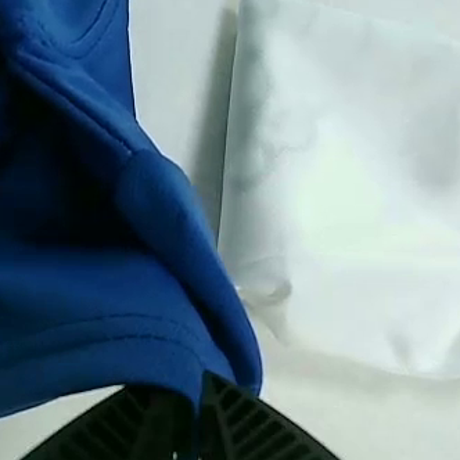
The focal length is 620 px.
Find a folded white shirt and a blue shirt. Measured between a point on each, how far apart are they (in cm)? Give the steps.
Folded white shirt: pixel (408, 201), depth ≈ 23.7 cm
Blue shirt: pixel (7, 172), depth ≈ 18.2 cm
Difference across the image ≈ 13.2 cm
Depth difference = 23.7 - 18.2 = 5.5 cm
Total distance = √(difference across the image² + depth difference²) = √(13.2² + 5.5²) = 14.3 cm
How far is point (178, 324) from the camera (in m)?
0.14
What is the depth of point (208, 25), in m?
0.24
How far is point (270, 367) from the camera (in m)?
0.24
